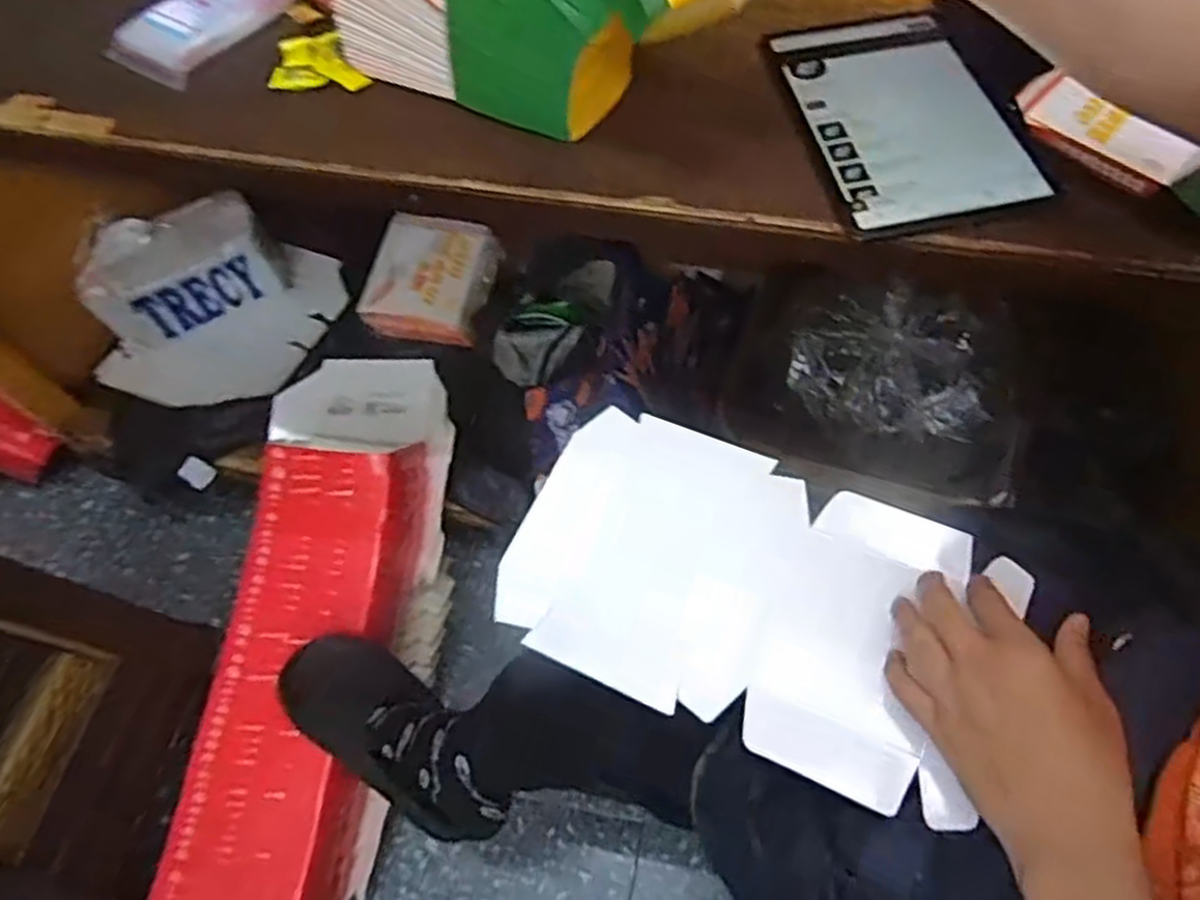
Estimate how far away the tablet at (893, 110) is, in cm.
63.3
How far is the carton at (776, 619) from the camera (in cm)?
52.5
